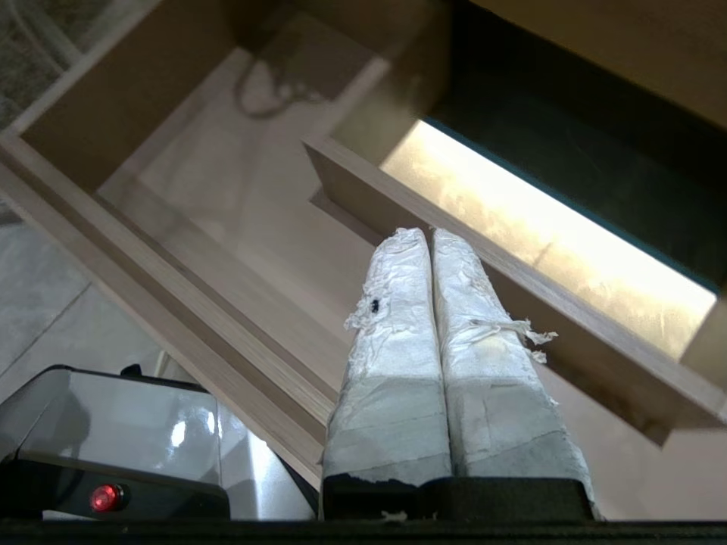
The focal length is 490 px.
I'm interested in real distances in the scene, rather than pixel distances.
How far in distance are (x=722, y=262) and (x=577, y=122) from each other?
0.241 meters

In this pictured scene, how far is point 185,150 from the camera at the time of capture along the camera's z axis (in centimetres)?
62.2

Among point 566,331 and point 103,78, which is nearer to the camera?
point 566,331

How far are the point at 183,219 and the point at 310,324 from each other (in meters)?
0.207

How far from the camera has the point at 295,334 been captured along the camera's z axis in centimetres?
52.3

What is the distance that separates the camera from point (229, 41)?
64.1 centimetres

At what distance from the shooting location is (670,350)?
1.684ft

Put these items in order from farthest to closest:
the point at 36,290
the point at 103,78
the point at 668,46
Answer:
1. the point at 36,290
2. the point at 103,78
3. the point at 668,46

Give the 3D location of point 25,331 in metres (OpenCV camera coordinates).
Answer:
(-0.581, 0.102, 0.860)

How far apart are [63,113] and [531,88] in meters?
0.555

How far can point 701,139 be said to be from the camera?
55.7 cm

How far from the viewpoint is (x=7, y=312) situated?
2.875 feet

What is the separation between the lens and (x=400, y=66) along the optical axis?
492mm

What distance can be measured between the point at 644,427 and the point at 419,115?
423mm

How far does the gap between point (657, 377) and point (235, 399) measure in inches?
12.37

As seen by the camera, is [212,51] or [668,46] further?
[212,51]

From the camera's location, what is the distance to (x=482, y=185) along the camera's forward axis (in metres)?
0.605

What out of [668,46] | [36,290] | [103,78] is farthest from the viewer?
[36,290]

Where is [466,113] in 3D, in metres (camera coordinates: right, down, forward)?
(0.136, -0.211, 0.640)

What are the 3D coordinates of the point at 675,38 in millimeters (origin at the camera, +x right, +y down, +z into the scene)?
(213, -161, 324)

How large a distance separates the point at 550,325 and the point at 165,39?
0.521 meters

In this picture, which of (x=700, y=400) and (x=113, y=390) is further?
(x=113, y=390)

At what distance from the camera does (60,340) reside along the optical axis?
845 mm
